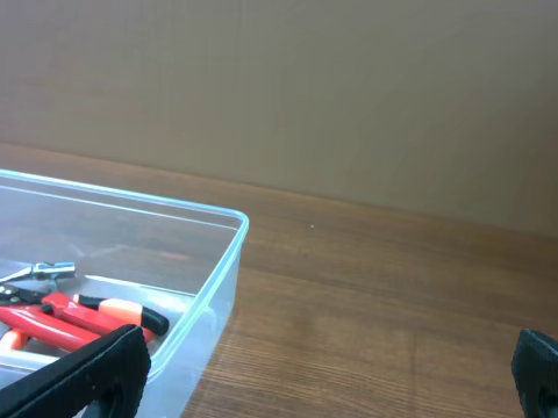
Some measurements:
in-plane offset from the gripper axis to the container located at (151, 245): 0.174m left, 0.112m down.
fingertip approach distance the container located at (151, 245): 0.241m.
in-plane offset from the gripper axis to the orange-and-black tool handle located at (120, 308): 0.181m left, 0.140m down.
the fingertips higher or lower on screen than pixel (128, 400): Higher.
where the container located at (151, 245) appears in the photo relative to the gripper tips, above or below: Above.
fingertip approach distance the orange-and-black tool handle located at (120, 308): 0.183m.
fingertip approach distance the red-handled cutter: 0.151m.
